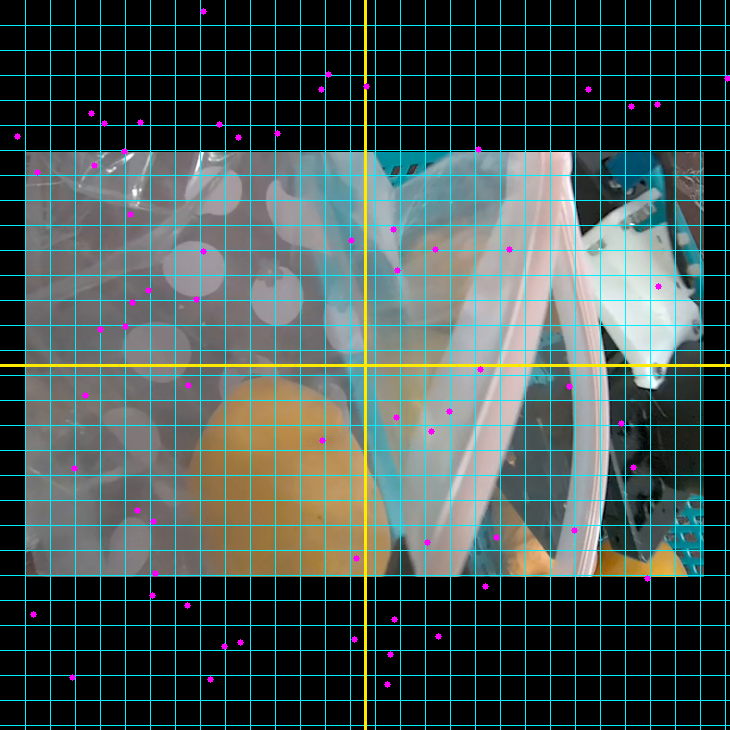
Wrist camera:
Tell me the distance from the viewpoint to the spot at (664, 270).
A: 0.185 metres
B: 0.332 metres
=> A: 0.185 metres
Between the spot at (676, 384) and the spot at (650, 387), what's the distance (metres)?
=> 0.009 metres
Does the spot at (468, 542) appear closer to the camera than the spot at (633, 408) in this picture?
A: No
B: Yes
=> B: Yes
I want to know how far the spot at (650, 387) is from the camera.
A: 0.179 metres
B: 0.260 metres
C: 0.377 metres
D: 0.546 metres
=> A: 0.179 metres
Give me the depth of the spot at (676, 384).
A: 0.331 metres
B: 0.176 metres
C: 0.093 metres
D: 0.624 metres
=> B: 0.176 metres
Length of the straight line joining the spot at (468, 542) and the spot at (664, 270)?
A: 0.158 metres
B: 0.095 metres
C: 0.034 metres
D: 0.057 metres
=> A: 0.158 metres
